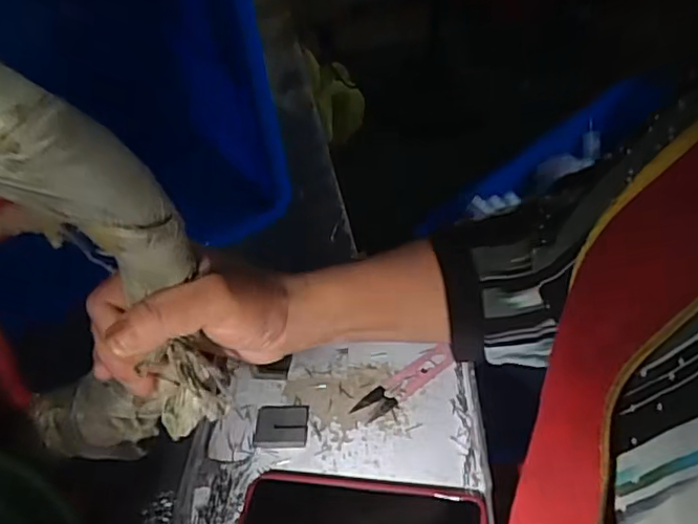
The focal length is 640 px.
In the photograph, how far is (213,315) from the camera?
11.87 inches

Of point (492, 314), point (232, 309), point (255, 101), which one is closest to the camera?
point (232, 309)

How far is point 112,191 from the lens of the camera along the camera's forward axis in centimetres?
25.9

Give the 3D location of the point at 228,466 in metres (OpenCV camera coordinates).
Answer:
(-0.088, 0.150, 0.467)

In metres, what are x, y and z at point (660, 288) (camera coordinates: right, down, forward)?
(0.114, 0.010, 0.233)

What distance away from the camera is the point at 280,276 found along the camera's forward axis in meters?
0.340

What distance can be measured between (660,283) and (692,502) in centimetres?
7.7

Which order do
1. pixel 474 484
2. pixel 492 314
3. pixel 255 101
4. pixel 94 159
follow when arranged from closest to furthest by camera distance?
pixel 94 159 → pixel 492 314 → pixel 474 484 → pixel 255 101

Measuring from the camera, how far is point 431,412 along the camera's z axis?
48.9cm

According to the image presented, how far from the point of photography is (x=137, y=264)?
0.934 ft

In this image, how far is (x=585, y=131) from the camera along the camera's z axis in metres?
1.117

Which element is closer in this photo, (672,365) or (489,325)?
(672,365)

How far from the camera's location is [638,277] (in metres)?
0.243

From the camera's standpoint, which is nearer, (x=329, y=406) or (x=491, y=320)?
(x=491, y=320)

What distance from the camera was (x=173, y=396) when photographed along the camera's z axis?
32.7 centimetres

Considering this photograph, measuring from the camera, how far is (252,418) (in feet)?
1.627

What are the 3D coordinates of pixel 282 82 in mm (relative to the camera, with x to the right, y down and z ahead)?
(-92, -249, 882)

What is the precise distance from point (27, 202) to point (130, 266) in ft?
0.163

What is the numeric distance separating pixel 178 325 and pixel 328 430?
221mm

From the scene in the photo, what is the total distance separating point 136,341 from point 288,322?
0.262ft

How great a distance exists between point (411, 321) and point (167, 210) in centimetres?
15.8

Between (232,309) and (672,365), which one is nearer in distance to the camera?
(672,365)

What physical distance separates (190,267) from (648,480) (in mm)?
209
